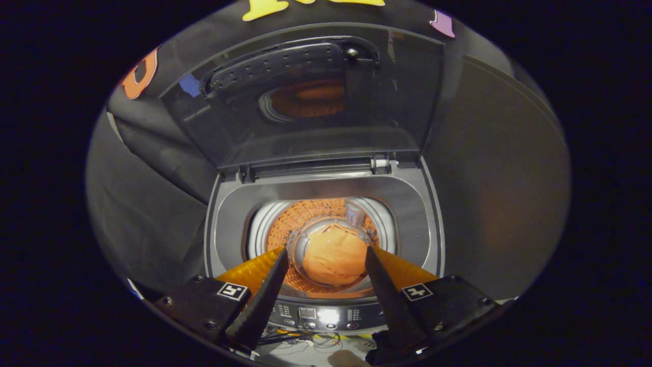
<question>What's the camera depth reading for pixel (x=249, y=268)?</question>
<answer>I'd say 9.8 cm.</answer>
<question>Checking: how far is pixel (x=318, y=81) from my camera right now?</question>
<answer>Somewhere near 13.0 cm.</answer>
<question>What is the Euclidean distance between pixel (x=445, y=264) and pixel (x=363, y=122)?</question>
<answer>I get 23.8 cm.</answer>
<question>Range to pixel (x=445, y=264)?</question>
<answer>I'd estimate 15.3 cm.</answer>
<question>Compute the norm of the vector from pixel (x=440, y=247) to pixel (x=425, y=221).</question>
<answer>roughly 4.7 cm</answer>
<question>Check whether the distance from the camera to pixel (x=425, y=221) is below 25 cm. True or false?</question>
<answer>True</answer>
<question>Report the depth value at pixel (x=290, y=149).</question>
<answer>21.8 cm, roughly.</answer>
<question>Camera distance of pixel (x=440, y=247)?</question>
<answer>Roughly 15.4 cm.</answer>
